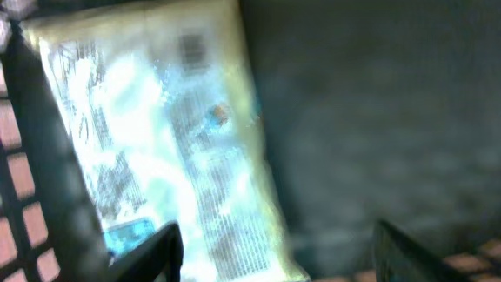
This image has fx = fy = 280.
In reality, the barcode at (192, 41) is 1.6 cm wide.
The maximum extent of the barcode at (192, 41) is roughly 2.4 cm.
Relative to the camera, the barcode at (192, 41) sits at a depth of 19.0 cm.
